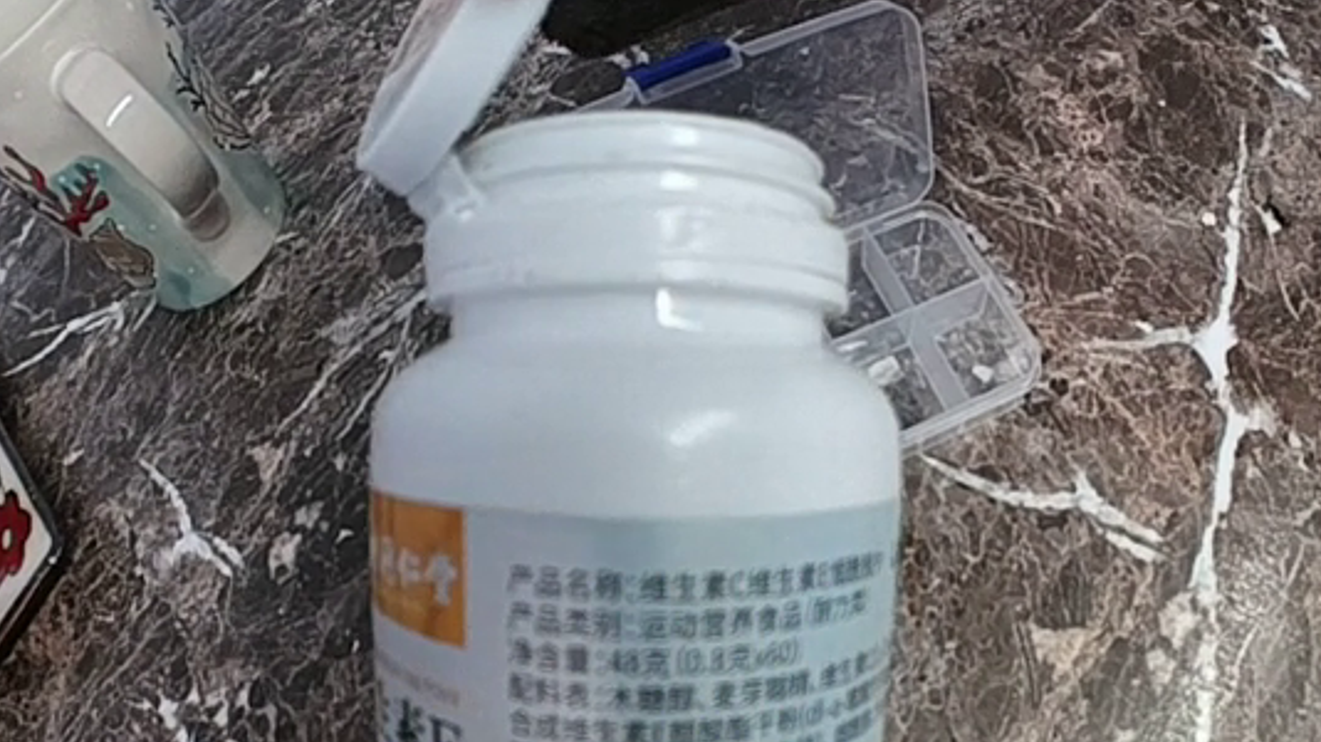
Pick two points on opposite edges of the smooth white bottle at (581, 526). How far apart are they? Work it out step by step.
Real span: about 4.3 cm
Edges: (372, 526), (899, 526)
Span in pixels = 899 - 372 = 527 px
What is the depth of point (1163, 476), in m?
0.193
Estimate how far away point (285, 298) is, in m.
0.303
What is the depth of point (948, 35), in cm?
28.9
